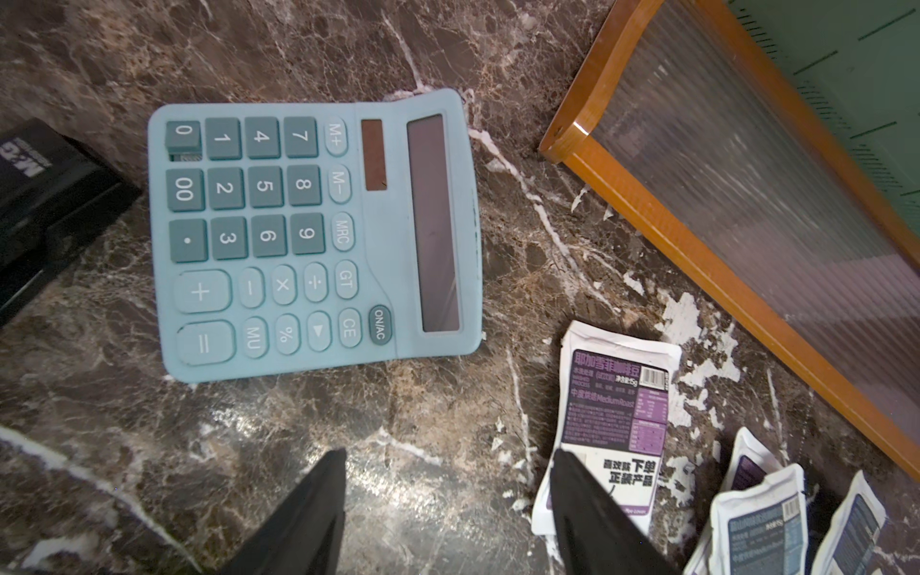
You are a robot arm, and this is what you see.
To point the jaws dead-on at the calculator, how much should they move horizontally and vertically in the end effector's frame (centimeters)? 6.4 centimetres left and 4.1 centimetres up
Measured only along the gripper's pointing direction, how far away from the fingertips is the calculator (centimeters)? approximately 8.0 centimetres
